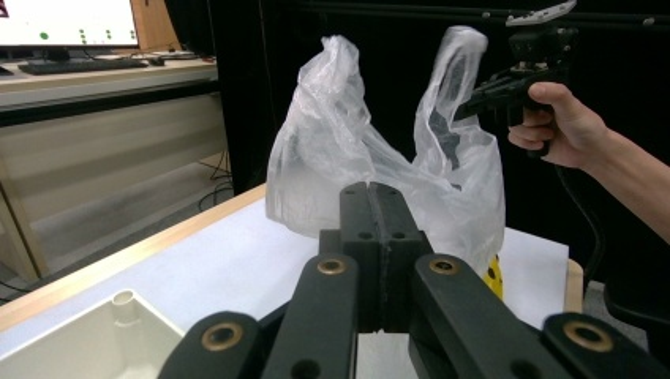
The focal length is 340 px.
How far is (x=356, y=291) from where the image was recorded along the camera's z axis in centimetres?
6.6

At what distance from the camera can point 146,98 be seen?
3.745 feet

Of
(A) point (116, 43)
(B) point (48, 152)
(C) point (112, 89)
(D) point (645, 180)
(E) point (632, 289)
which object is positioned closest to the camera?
(D) point (645, 180)

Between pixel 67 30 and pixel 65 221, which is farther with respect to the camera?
pixel 65 221

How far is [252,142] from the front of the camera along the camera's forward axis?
5.056ft

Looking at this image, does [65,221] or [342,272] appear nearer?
[342,272]

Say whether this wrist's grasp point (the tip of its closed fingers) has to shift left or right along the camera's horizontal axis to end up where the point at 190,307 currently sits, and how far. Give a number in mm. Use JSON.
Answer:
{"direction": "left", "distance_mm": 181}

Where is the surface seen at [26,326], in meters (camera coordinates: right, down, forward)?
(-0.332, 0.147, 0.367)

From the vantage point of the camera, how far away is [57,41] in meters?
1.337

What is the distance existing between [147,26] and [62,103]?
0.975 m

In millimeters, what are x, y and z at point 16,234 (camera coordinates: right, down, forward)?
(-1153, 162, 1233)

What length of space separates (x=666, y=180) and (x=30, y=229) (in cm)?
175.0

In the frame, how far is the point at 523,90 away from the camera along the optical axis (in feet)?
1.187

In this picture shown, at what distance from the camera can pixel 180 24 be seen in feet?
5.512

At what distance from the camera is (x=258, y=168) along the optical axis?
1.598 meters

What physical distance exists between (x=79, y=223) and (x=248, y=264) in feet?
5.090

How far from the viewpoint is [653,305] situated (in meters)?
0.412

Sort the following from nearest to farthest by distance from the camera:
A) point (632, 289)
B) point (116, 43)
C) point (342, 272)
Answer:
1. point (342, 272)
2. point (632, 289)
3. point (116, 43)

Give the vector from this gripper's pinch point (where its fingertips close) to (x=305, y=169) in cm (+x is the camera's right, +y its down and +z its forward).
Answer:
(-2.1, -1.5, 2.1)

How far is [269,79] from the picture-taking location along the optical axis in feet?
4.598

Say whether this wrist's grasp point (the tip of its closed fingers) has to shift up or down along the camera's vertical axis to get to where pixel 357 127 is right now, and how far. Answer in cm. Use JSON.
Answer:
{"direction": "up", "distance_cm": 3.3}

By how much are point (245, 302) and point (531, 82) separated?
408mm

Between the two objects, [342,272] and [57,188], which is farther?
[57,188]

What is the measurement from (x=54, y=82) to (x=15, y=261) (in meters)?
0.788

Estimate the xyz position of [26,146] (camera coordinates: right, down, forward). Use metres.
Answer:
(-1.095, -0.155, 1.205)

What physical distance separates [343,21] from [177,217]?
1.206 meters

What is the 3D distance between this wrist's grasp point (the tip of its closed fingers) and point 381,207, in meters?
0.011
